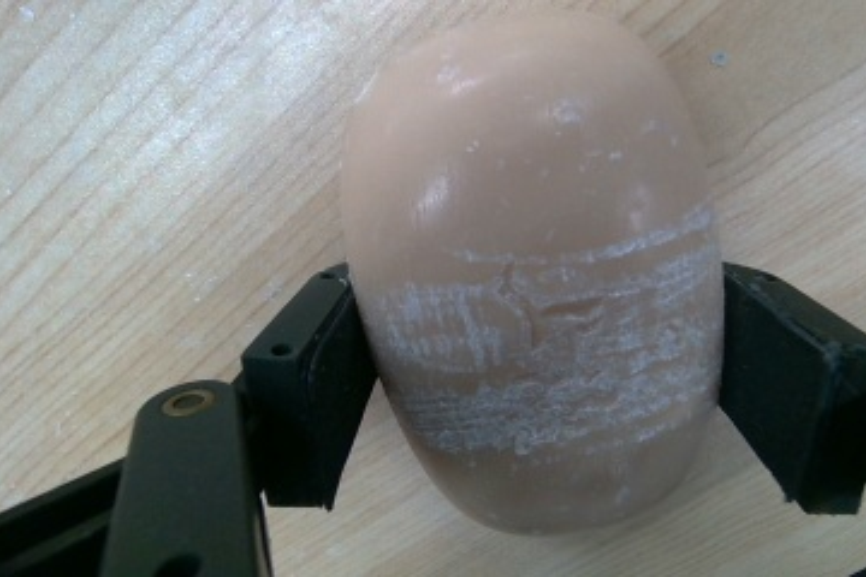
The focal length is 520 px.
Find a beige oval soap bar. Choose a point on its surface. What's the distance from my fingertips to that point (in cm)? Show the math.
Where the fingertips would meet: at (533, 318), depth ≈ 11.2 cm
Beige oval soap bar: at (532, 253), depth ≈ 6.5 cm
Forward = object depth − fingertip depth = 6.5 − 11.2 = -4.7 cm
Right of the fingertips ≈ -0.5 cm
Down from the fingertips ≈ -1.1 cm
Straight-line distance = √(forward² + right² + down²) = √((-4.7)² + (-0.5)² + (-1.1)²) = 4.9 cm
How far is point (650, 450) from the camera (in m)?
0.076
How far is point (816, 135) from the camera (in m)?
0.095
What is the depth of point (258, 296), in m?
0.102
